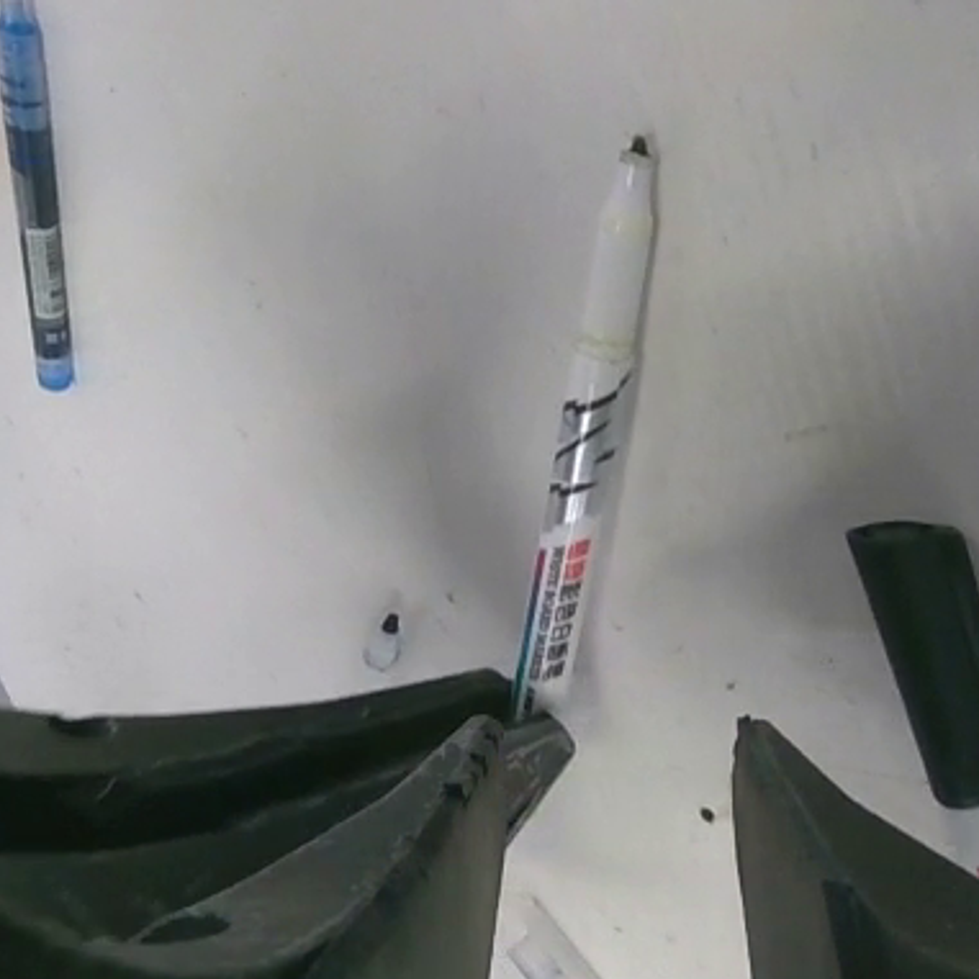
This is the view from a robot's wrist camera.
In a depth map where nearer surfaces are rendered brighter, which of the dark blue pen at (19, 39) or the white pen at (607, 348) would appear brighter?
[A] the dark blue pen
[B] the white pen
[B]
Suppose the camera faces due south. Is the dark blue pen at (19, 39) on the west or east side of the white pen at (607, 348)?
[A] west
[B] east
[B]
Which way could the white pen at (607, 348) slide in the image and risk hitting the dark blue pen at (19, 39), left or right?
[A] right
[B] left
[B]
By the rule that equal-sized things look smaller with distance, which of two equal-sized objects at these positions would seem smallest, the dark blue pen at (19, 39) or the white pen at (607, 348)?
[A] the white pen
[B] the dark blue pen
[B]
